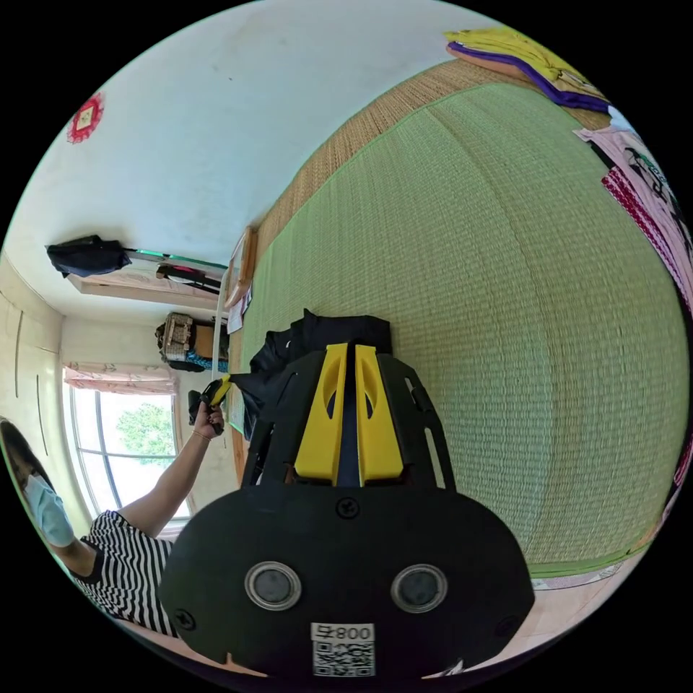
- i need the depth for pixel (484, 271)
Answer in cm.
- Roughly 21.2 centimetres.
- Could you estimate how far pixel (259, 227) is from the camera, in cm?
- Roughly 102.6 centimetres.
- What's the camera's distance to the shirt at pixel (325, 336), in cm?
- Roughly 41.7 centimetres.
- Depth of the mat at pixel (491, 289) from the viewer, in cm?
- Roughly 20.5 centimetres.
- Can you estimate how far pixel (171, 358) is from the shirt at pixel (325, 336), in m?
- Roughly 3.108 metres.
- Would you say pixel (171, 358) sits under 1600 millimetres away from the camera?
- No.
